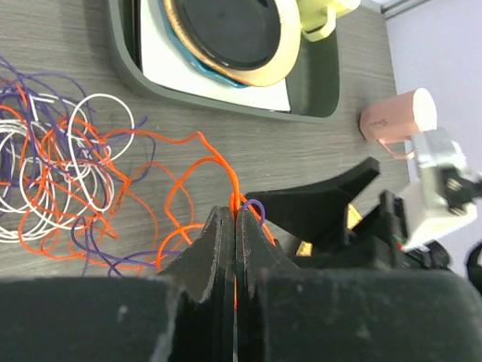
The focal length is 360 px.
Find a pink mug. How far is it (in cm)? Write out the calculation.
Position in the image: (398, 117)
Opposite edges: (368, 139), (435, 115)
Size in pixels = √((435 - 368)² + (139 - 115)²) = 71 px
Physical size ≈ 11.8 cm
Distance from the camera = focal length · physical size / size in pixels = 360 · 11.8 / 71 = 59.8 cm
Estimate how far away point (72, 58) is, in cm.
36.6
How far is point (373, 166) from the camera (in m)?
0.291
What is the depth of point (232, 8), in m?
0.434
